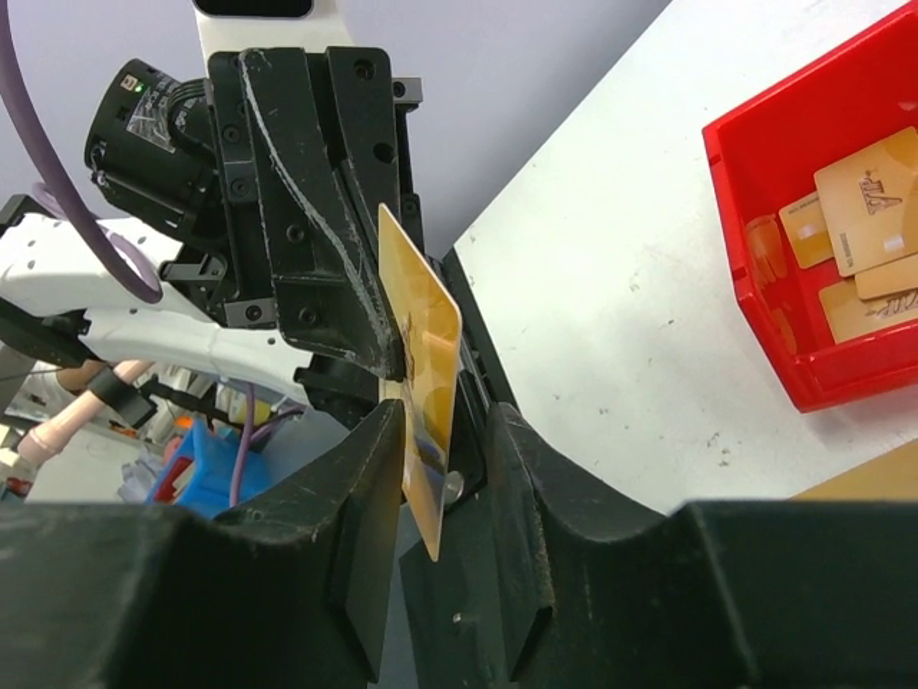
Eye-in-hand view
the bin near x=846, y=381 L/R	Right
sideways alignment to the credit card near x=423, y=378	5mm left
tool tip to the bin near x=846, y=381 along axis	75mm
